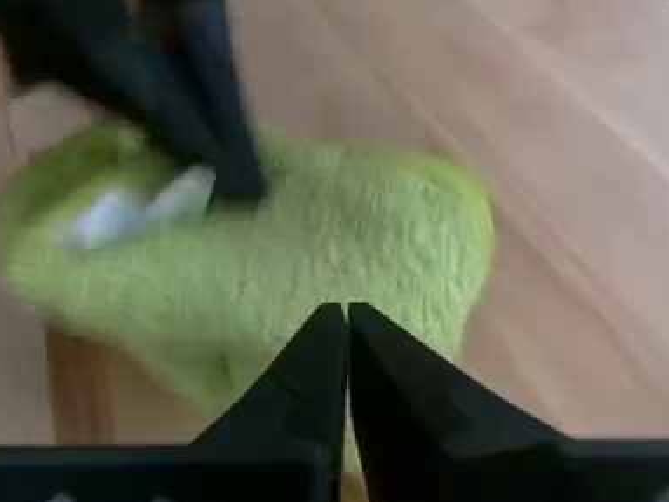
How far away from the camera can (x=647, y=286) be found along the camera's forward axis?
188 millimetres

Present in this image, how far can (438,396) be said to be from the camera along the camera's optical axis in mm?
70

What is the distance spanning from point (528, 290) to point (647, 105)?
0.372ft

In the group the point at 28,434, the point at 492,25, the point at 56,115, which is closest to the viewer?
the point at 28,434

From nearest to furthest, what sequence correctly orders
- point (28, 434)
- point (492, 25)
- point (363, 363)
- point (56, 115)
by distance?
1. point (363, 363)
2. point (28, 434)
3. point (56, 115)
4. point (492, 25)

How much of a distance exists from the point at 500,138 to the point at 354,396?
16.7 cm

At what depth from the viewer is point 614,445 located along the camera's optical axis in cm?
3.8

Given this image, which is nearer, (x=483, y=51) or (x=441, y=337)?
(x=441, y=337)

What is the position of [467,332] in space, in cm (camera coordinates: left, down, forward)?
(-4.0, 2.5, 17.8)

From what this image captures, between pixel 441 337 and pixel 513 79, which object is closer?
pixel 441 337

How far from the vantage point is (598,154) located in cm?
22.4

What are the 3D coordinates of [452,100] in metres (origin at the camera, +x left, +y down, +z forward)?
(-0.050, -0.065, 0.246)

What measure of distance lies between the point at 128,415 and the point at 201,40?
4.31 inches

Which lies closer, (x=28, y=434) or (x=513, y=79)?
(x=28, y=434)

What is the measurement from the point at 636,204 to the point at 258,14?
202 mm

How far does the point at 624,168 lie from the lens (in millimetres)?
219

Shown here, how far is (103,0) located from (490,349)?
0.14 metres

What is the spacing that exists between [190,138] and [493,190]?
113 millimetres

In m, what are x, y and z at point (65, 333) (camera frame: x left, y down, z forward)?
(0.087, 0.027, 0.178)

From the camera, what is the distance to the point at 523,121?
23.7 centimetres

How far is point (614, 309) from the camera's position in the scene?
0.18 meters

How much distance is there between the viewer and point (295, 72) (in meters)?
0.26

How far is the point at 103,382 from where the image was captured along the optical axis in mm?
168
